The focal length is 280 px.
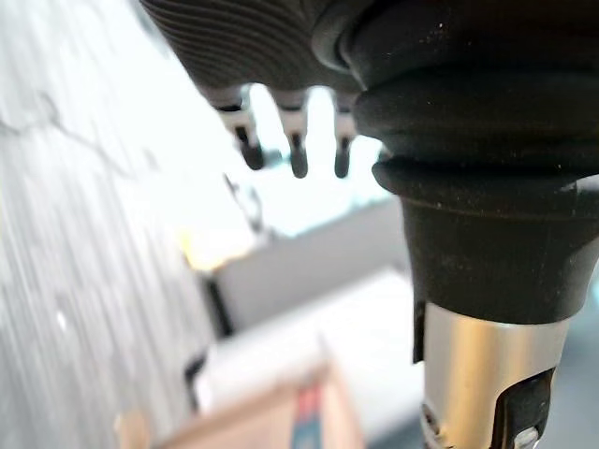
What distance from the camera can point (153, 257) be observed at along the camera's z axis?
3.509 ft

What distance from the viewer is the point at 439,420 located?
92mm

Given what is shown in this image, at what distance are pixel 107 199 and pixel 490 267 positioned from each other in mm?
1198

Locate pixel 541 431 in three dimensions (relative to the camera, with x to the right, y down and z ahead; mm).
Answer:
(75, 64, 91)

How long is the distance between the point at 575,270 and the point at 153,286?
119.1 centimetres

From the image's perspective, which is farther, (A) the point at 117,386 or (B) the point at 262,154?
(A) the point at 117,386

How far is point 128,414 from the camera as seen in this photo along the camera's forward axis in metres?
0.821

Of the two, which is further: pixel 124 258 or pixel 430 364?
pixel 124 258

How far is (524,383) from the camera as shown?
79 millimetres

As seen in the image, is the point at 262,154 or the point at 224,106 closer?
the point at 224,106

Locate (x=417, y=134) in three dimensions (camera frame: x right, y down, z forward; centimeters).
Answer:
(2.5, -2.3, 6.5)

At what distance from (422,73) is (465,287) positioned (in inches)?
2.08

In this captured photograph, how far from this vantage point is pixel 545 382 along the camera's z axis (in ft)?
0.268

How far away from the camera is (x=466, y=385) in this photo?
84 mm

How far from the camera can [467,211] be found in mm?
66

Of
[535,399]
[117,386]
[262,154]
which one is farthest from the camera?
[117,386]

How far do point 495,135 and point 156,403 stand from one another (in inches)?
46.73

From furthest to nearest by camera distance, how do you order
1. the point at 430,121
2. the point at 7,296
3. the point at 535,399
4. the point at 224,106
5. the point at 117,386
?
the point at 117,386 > the point at 7,296 > the point at 224,106 > the point at 535,399 > the point at 430,121

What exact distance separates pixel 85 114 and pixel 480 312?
1.324m

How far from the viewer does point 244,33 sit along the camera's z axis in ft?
0.265

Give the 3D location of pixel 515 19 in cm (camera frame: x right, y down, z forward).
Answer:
(3.6, -3.8, 5.0)

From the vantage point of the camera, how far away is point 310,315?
37.57 inches

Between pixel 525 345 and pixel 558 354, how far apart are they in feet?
0.056
